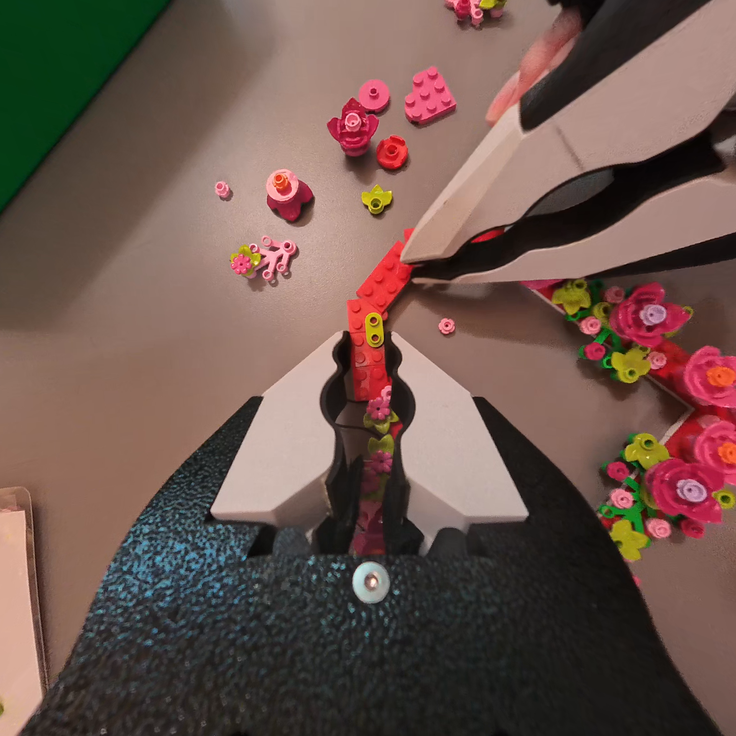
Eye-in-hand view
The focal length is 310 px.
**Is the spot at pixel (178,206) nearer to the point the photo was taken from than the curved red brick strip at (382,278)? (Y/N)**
N

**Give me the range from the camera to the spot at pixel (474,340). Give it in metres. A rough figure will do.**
0.15 m

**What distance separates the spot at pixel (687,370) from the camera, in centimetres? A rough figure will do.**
12 cm

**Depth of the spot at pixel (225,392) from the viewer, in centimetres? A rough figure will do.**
16 cm

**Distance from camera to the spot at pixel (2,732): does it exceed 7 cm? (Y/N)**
Y

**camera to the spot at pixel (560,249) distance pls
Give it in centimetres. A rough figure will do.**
10 cm

